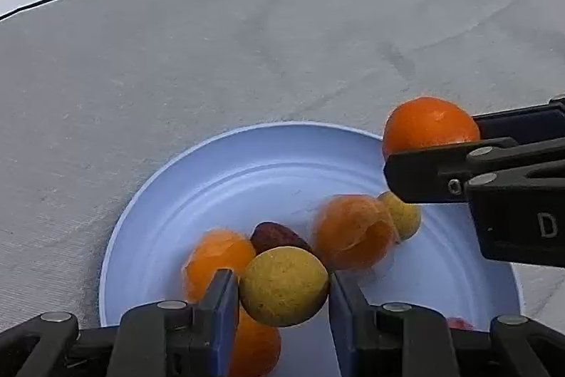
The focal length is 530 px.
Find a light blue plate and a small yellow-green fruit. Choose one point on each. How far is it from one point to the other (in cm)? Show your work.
Light blue plate: at (272, 172), depth ≈ 28.5 cm
Small yellow-green fruit: at (284, 284), depth ≈ 14.3 cm
Difference in the image plane ≈ 2.7 cm
Depth difference = 28.5 - 14.3 = 14.2 cm
Straight-line distance = √(difference in the image plane² + depth difference²) = √(2.7² + 14.2²) = 14.5 cm
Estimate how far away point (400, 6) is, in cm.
42.4
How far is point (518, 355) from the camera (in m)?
0.079
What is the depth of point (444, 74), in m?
0.372
